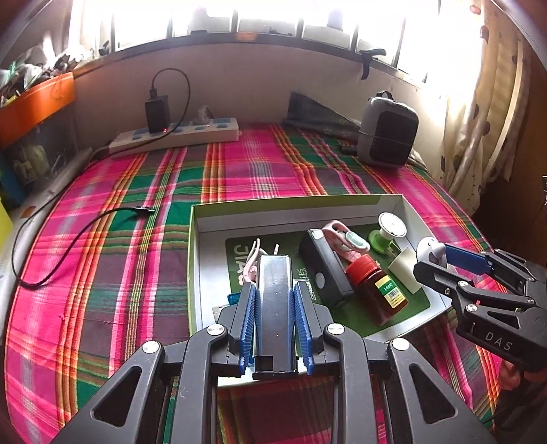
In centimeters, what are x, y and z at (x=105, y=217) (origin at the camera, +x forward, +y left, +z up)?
(20.4, 20.6, 0.9)

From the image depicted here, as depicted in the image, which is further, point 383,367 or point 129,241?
point 129,241

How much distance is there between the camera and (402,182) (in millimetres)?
350

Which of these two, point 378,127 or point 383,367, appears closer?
point 383,367

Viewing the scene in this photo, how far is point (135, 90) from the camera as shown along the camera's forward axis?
13.00 inches

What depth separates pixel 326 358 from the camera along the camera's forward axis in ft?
0.210

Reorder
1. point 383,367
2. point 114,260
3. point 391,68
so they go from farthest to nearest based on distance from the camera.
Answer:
1. point 391,68
2. point 114,260
3. point 383,367

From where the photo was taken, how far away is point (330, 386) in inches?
4.51

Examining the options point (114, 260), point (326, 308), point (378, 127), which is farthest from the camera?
point (378, 127)

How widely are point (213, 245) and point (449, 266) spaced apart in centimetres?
23.3

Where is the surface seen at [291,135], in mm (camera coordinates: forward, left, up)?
(426, -38, 184)

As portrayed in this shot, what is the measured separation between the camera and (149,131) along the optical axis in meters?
0.329

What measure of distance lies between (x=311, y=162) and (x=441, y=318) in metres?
0.285

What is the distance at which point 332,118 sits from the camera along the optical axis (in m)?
0.433

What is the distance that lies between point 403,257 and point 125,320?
0.258 meters

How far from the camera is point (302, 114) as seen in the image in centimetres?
44.9

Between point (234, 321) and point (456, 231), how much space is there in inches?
14.76

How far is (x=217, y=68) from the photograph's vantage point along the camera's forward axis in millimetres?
357

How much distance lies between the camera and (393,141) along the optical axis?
324 millimetres

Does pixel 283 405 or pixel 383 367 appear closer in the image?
pixel 383 367

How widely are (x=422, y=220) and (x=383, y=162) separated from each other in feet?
0.629

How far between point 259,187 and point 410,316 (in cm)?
22.6

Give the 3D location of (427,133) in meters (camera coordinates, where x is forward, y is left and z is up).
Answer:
(0.541, -0.521, 0.309)
